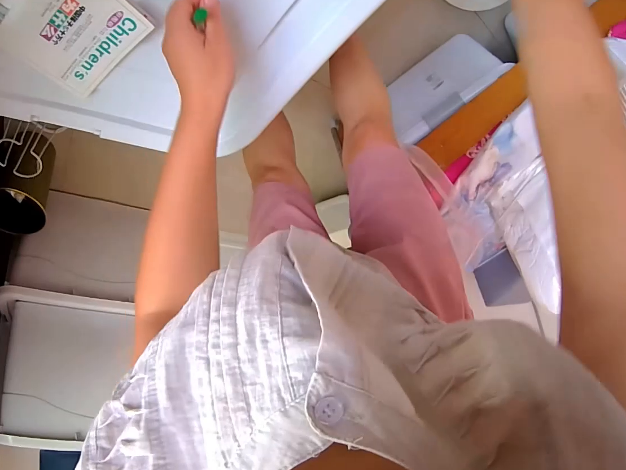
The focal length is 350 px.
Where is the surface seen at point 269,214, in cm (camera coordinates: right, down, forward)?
(-7.6, -3.6, 60.2)

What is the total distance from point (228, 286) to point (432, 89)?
896 mm

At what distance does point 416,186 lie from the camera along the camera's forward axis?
0.52m

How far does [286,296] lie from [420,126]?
787 millimetres

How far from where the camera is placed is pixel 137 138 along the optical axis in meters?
0.43

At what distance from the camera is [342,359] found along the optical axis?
0.438ft

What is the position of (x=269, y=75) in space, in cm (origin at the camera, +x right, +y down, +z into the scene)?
(-5.5, -21.1, 42.4)

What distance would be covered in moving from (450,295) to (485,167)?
38.9 centimetres

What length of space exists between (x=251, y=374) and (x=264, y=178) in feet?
1.72

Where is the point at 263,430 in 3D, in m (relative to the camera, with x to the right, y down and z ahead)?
(-0.020, 0.080, 0.126)

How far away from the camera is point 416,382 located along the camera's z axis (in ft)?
0.53

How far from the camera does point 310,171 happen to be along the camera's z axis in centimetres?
139.4

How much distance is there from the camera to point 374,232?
525mm

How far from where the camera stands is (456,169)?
2.351ft

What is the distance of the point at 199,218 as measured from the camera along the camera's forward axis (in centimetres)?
31.8

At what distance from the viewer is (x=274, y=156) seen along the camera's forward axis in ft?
2.17
